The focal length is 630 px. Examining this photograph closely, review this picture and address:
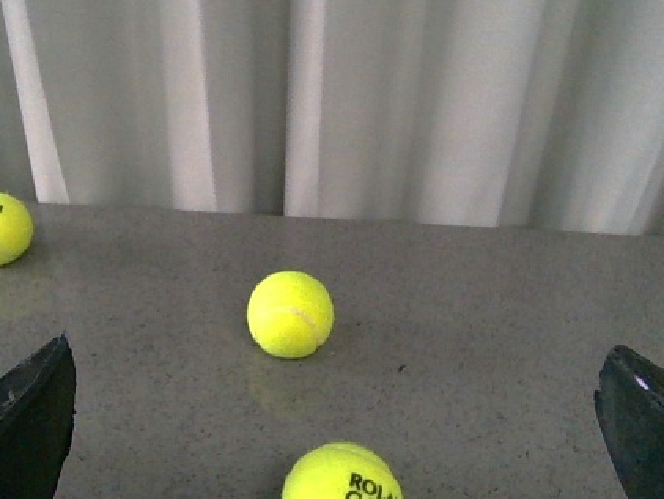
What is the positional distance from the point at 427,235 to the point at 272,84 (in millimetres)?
232

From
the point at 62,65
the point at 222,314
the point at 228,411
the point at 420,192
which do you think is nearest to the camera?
the point at 228,411

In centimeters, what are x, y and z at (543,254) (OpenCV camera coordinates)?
(21.9, 0.4, 67.6)

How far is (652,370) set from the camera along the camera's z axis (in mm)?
95

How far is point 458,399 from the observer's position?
48.4 centimetres

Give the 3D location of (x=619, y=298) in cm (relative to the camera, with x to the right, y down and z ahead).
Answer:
(26.8, 4.5, 61.5)

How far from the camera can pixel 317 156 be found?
0.654 m

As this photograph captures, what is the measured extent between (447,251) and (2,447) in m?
0.615

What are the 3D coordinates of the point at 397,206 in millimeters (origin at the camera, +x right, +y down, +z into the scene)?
(75, -51, 744)

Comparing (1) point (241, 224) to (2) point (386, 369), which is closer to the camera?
(2) point (386, 369)

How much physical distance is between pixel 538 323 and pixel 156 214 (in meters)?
0.411

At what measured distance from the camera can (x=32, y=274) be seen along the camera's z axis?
574 mm

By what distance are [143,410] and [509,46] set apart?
45.3cm

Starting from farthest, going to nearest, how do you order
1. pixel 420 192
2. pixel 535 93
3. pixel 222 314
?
pixel 420 192 → pixel 535 93 → pixel 222 314

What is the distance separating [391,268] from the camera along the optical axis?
2.068 feet

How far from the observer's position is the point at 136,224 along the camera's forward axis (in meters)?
0.669

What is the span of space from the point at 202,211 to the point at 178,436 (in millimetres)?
327

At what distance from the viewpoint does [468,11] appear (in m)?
0.591

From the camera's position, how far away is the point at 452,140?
66.7 cm

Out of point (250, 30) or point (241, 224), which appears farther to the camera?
point (241, 224)

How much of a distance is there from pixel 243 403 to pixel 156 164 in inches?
13.59

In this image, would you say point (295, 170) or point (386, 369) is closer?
point (386, 369)

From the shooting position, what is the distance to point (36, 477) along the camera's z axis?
3.35 inches
